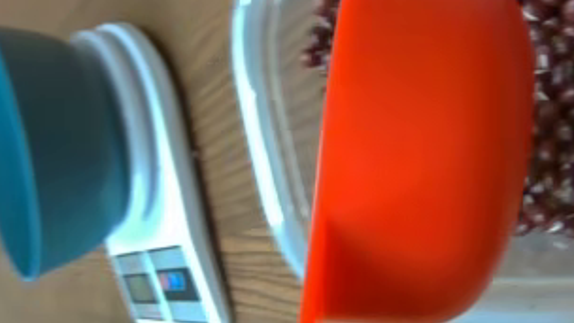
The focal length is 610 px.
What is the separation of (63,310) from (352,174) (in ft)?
2.46

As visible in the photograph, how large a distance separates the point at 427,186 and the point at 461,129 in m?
0.01

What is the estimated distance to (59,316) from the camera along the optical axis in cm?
77.2

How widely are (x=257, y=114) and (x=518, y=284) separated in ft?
0.33

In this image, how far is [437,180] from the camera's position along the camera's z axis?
0.10 meters

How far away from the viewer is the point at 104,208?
382 millimetres

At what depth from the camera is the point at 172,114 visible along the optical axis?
38.9 cm

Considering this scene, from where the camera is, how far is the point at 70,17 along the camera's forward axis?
1.854 ft

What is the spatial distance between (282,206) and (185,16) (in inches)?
8.73

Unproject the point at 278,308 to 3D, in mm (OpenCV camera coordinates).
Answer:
(-5, 85, 345)

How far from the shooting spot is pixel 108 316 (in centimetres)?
61.0

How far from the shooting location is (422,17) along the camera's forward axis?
0.10m

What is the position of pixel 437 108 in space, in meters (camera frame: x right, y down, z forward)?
(0.023, -0.008, 0.096)

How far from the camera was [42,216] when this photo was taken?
1.135ft

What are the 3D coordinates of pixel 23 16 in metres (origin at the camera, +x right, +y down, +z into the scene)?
(-0.283, -0.155, 0.688)

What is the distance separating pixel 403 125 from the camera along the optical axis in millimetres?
95

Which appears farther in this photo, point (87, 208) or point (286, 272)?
point (87, 208)

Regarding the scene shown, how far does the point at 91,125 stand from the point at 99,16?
0.17 meters

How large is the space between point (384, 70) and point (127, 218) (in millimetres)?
336

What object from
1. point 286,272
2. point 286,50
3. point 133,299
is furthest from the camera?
point 133,299

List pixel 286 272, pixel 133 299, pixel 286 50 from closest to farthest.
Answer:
pixel 286 50, pixel 286 272, pixel 133 299
